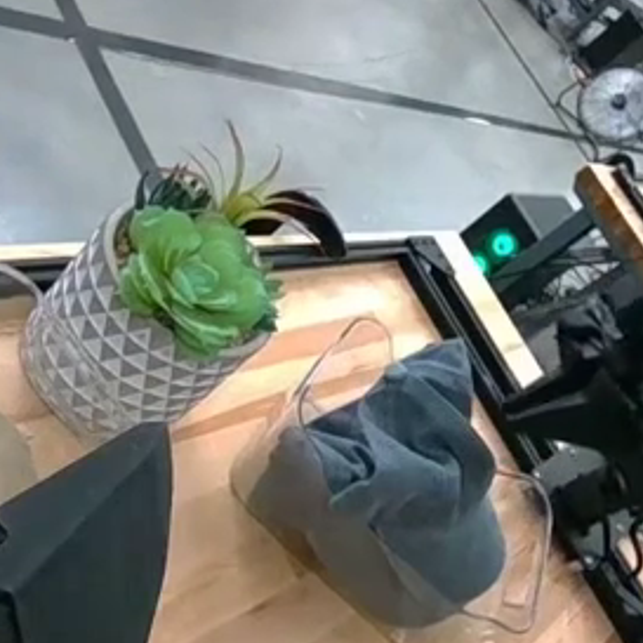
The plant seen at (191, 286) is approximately 4.0 inches in width.
